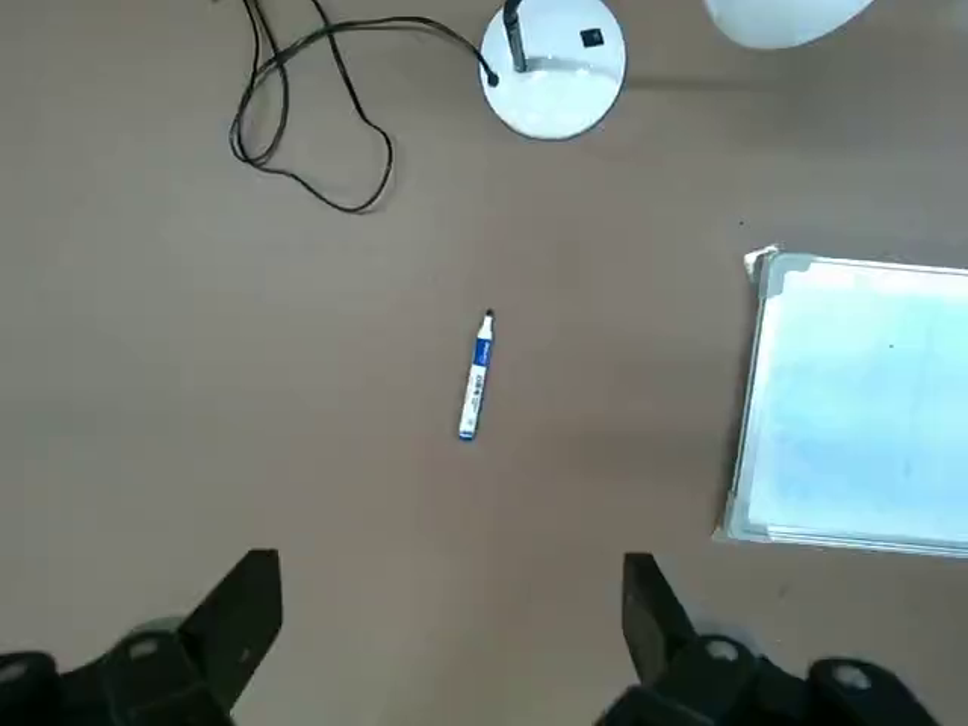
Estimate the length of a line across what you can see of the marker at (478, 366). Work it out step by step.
Real size ≈ 13.3 cm
Edges: (465, 438), (490, 311)
Apparent size = √((490 − 465)² + (438 − 311)²) = 129 px
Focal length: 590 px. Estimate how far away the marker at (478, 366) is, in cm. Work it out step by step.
Distance = focal length × real size / apparent size = 590 × 13.3 / 129 = 60.8 cm
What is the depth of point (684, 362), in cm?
60.0
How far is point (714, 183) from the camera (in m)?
0.576
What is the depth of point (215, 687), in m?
0.108
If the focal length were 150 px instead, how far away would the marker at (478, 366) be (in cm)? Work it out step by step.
Distance = focal length × real size / apparent size = 150 × 13.3 / 129 = 15.5 cm
